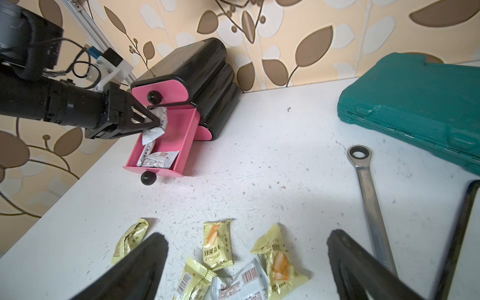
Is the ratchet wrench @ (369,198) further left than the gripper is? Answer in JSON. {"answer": false}
